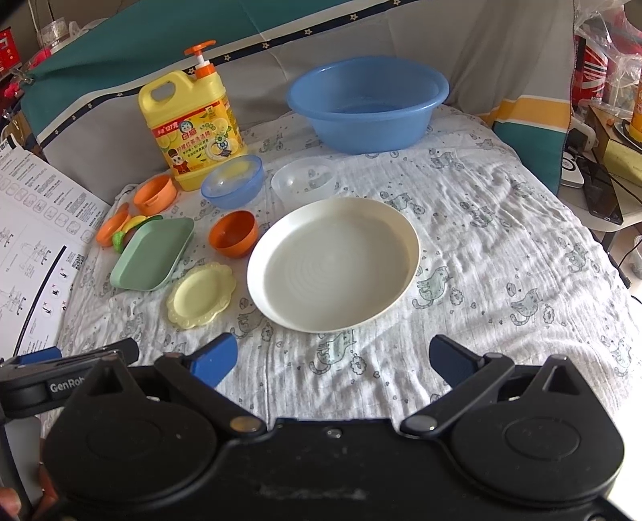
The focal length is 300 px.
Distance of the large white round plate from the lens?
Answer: about 0.334 m
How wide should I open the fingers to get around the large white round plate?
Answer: about 0.190 m
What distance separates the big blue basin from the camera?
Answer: about 0.558 m
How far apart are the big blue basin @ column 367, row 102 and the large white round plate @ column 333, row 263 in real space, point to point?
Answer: about 0.412 m
